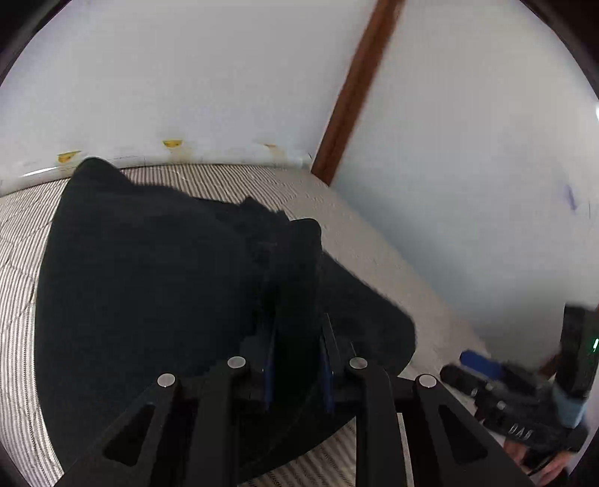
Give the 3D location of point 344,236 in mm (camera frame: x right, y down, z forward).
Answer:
(81, -36, 378)

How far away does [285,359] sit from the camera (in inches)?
3.90

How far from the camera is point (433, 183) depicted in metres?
0.410

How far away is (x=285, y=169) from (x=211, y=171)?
0.631 ft

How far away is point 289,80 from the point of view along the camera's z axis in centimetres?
41.5

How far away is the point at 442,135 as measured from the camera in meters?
0.357

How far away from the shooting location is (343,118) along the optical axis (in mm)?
519

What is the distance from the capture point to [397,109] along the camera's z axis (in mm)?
416

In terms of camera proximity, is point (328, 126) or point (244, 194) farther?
point (328, 126)

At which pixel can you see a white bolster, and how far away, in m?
[168,150], 0.380 m

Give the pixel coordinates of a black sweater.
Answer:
[149, 292]

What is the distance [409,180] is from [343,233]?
23.4 cm

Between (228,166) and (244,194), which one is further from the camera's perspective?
(228,166)

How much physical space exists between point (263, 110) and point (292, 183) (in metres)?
0.193

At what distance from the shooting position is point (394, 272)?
0.348 metres

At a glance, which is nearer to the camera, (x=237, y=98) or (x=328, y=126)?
(x=237, y=98)

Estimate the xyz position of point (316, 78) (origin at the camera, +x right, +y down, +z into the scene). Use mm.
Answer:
(48, -440, 436)

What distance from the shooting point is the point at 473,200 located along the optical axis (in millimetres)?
347

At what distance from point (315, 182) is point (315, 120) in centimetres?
18.2
